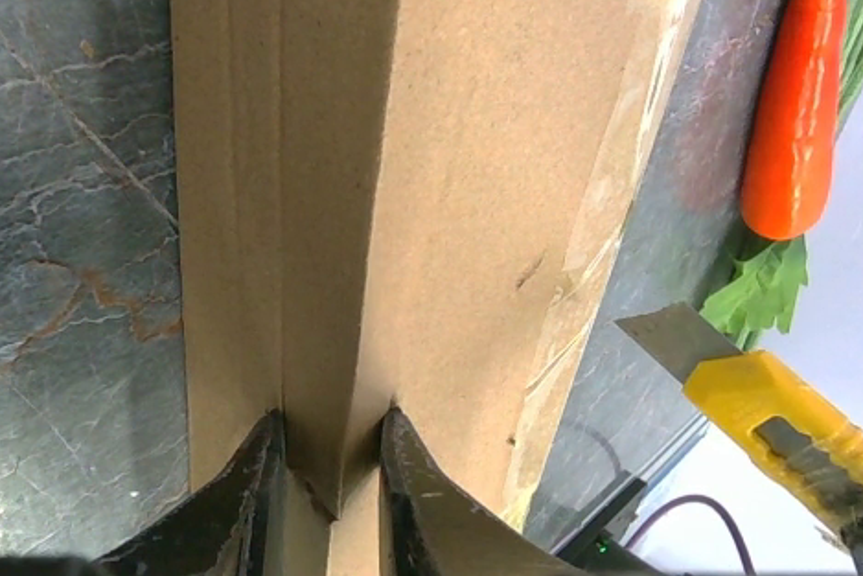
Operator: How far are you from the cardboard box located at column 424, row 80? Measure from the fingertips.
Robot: 78 mm.
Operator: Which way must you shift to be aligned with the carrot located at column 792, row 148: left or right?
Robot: Right.
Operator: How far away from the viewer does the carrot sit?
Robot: 370 mm.
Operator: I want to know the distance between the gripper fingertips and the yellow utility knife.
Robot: 96 mm.
